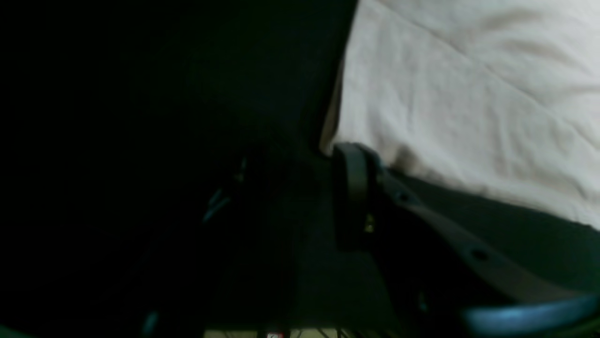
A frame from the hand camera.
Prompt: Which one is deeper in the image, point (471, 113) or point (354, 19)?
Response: point (471, 113)

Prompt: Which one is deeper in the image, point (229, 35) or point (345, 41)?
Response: point (345, 41)

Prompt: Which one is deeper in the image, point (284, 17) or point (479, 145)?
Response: point (479, 145)

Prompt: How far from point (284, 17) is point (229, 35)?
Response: approx. 0.029 meters

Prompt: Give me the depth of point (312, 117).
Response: approx. 0.126 meters

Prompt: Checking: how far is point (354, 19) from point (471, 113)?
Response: approx. 0.103 meters

